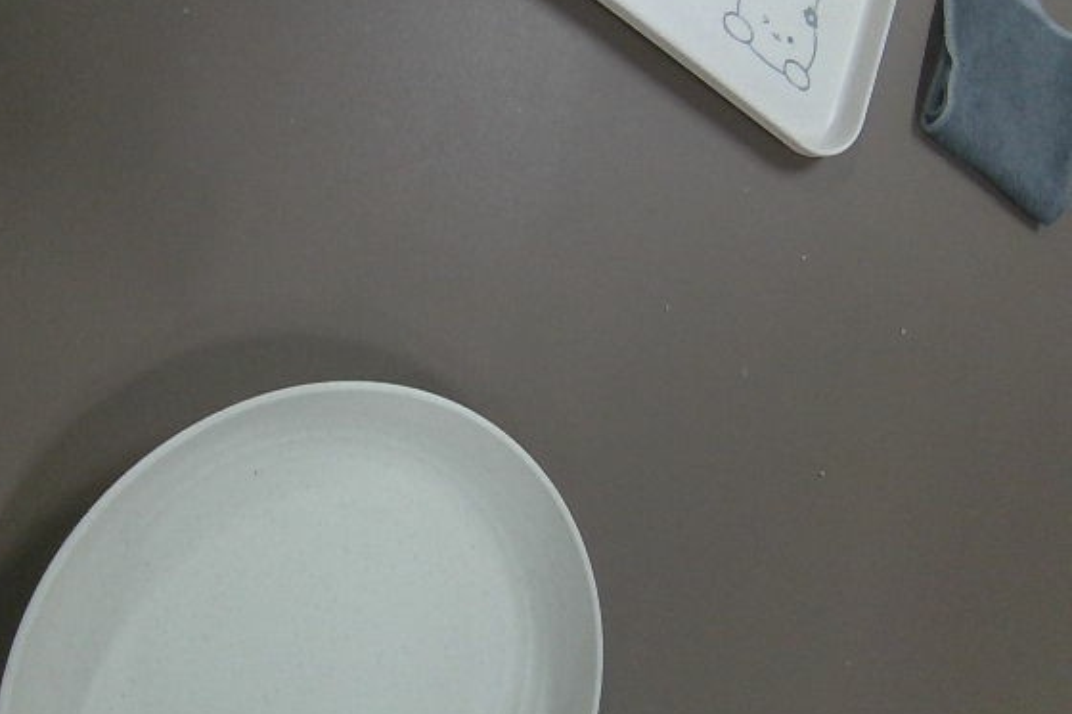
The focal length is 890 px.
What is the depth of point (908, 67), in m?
0.481
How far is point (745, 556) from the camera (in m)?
0.448
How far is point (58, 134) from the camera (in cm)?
26.9
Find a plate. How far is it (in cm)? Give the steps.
Position in the image: (297, 607)
Edges: (39, 583), (594, 583)
Apparent size = 594 - 39 = 555 px
Physical size ≈ 20.3 cm
Depth = focal length * physical size / apparent size = 890 * 20.3 / 555 = 32.6 cm
